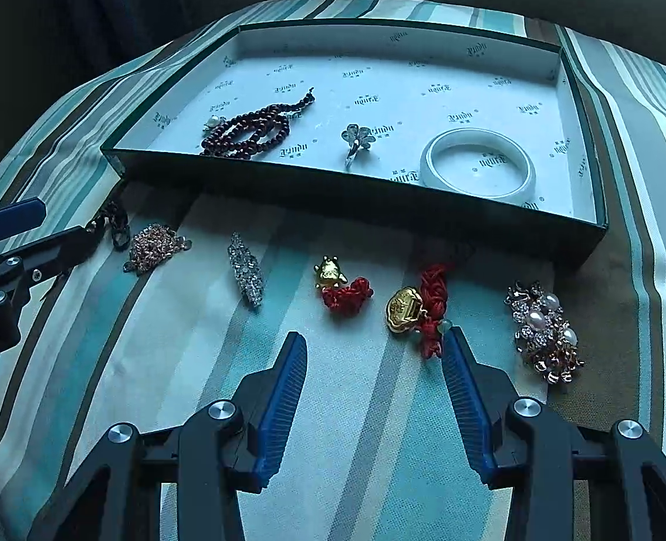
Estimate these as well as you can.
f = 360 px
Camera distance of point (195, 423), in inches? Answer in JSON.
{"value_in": 3.0}

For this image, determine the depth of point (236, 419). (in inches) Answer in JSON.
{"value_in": 3.1}

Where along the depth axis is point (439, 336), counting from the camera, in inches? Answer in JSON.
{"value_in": 5.5}

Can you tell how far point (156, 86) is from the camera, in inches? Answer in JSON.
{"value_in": 13.5}

